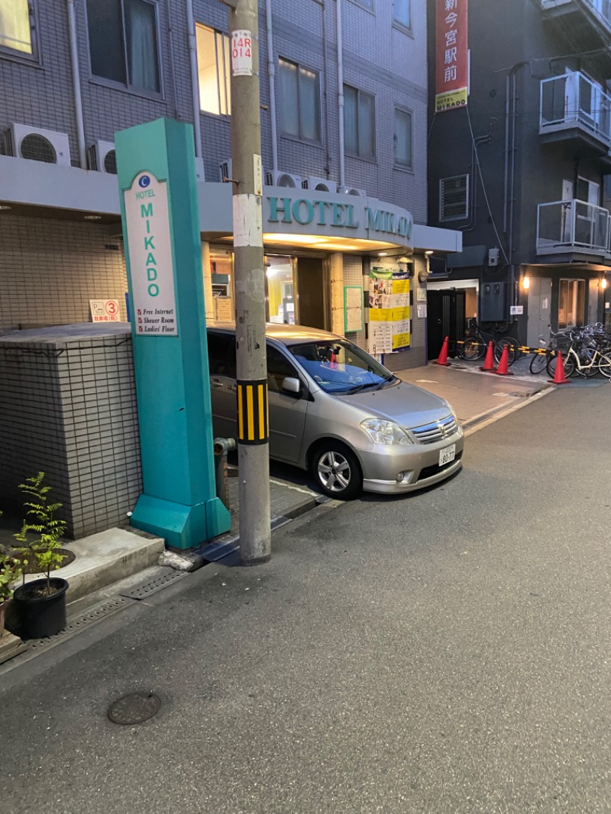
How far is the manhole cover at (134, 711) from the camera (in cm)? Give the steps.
Edge pixels: (106, 716), (161, 701)
True size ~ 28.5 cm
Size in pixels = sqrt((161 - 106)**2 + (716 - 701)**2) = 57 px
Focal length ~ 580 px
Depth = focal length * true size / size in pixels = 580 * 28.5 / 57 = 290.0 cm
